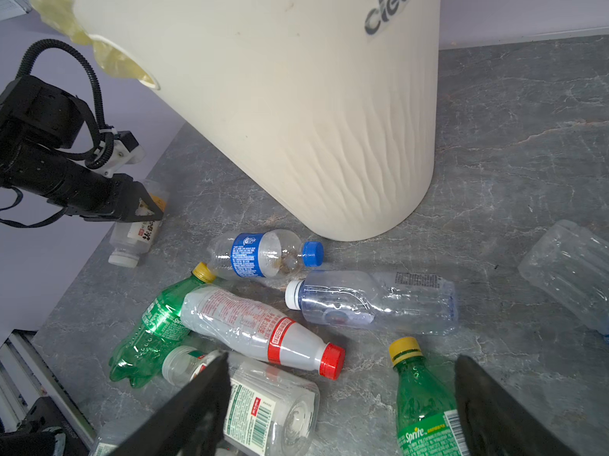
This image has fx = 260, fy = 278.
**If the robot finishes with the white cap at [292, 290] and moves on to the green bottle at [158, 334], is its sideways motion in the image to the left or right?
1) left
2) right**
1) left

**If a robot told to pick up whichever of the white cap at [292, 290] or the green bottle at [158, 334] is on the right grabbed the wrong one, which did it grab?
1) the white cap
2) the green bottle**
2) the green bottle

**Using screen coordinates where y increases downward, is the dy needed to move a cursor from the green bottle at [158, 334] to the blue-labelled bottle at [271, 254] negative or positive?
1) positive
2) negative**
2) negative

